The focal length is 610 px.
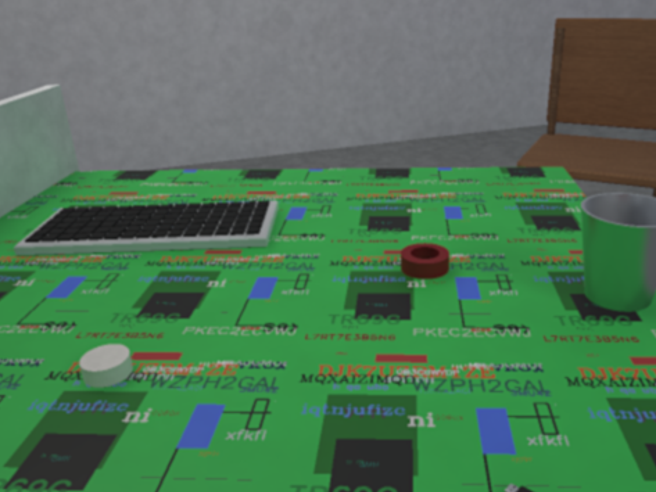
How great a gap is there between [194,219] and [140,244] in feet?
0.258

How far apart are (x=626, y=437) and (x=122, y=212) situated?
0.663m

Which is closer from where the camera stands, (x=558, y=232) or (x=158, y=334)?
(x=158, y=334)

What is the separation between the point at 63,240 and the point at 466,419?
0.544 meters

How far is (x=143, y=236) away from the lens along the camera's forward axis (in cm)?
75.9

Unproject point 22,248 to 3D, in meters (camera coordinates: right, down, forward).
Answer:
(-0.364, 0.003, 0.760)

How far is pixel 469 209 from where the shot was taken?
0.829 m

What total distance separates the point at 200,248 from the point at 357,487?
16.68 inches

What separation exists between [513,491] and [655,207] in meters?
0.345

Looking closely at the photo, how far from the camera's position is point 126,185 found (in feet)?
3.290

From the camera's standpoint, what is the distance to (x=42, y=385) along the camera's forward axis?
20.53 inches

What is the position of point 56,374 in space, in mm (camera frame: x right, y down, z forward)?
(-228, 108, 534)

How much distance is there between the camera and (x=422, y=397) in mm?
475

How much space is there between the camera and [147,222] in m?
0.800

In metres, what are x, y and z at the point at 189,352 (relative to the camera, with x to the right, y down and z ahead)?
(-0.122, 0.094, 0.552)

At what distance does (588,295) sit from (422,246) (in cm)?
18.5

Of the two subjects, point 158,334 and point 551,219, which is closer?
point 158,334

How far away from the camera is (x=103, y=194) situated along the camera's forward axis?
3.163ft

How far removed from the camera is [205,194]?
3.087ft

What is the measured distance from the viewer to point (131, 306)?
2.082 ft
